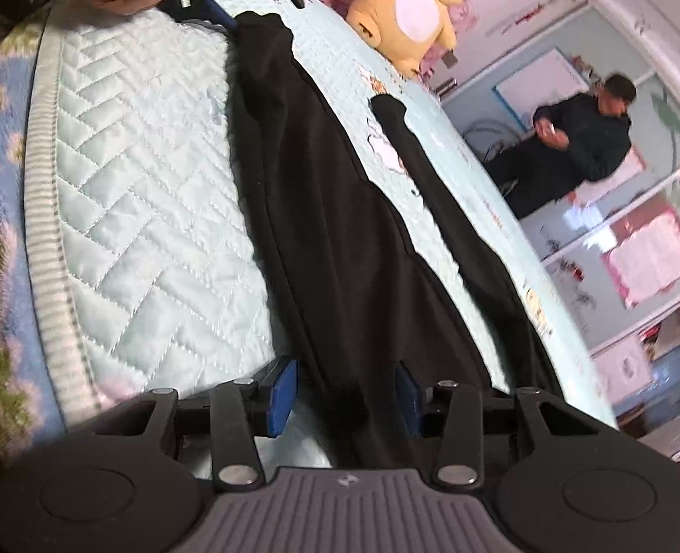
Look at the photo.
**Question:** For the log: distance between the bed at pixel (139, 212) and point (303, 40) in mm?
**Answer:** 490

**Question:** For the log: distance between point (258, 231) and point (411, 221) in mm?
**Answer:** 235

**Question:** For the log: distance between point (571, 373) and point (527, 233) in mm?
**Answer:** 1731

